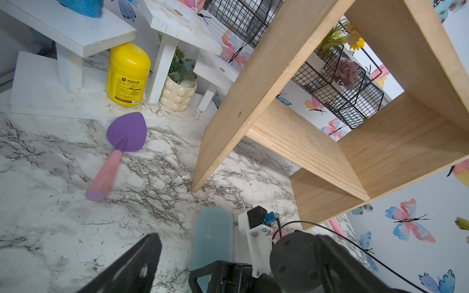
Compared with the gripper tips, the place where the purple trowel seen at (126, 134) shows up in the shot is higher.
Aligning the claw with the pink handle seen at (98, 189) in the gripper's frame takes 22 cm to the left and 8 cm down.
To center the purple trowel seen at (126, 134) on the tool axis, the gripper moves 24 cm to the left and 5 cm down.
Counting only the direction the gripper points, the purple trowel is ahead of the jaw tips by 27 cm.
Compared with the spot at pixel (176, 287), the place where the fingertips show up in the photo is higher.
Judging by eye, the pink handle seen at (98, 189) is 26 cm from the camera.
